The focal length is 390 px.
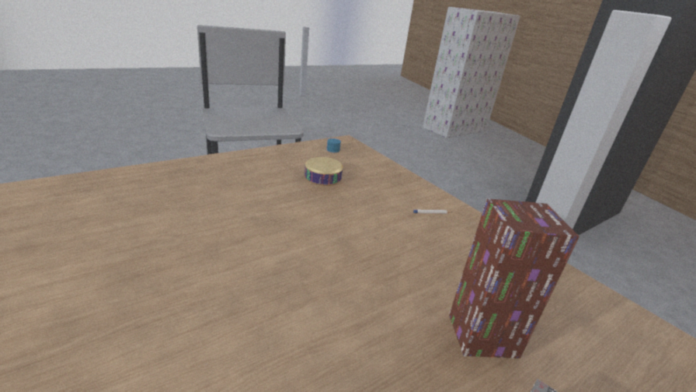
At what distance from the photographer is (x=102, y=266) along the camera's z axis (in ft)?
1.806

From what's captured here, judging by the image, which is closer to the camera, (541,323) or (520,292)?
(520,292)

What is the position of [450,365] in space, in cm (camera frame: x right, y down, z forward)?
(12.5, 20.6, 47.0)

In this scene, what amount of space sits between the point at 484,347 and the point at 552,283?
117 millimetres

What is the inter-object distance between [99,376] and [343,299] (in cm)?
29.6

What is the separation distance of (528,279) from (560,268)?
3.5 centimetres

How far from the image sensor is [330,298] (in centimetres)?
54.6

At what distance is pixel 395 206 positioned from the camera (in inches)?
31.48

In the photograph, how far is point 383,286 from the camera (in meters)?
0.580

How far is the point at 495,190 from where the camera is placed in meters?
2.580

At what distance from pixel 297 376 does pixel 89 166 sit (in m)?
2.357

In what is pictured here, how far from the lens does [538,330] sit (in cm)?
53.6

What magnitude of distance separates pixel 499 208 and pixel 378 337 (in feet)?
0.726

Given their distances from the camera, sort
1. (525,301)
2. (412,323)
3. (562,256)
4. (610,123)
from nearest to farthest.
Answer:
1. (562,256)
2. (525,301)
3. (412,323)
4. (610,123)

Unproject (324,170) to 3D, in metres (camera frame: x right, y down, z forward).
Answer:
(-0.051, -0.054, 0.830)

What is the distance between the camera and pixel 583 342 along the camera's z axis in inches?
20.74

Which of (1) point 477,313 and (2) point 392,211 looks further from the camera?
(2) point 392,211

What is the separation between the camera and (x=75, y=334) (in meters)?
0.448

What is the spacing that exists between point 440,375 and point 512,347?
101 millimetres

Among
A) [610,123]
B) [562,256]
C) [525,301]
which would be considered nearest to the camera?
[562,256]

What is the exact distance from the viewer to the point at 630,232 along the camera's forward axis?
228.0 centimetres

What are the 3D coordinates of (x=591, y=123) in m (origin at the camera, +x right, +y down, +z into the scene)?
(1.031, -0.308, 1.630)
